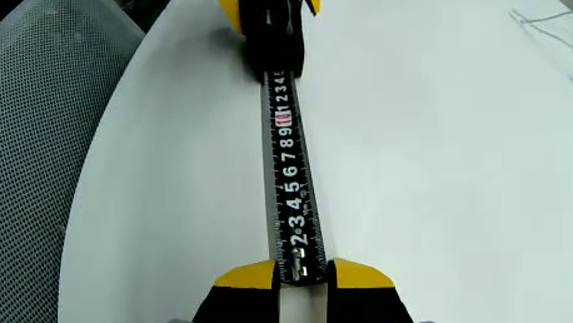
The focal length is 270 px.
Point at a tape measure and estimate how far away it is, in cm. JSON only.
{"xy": [299, 254], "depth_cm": 11.7}
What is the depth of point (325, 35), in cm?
24.0
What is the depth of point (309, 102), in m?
0.190
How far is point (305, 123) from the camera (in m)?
0.178
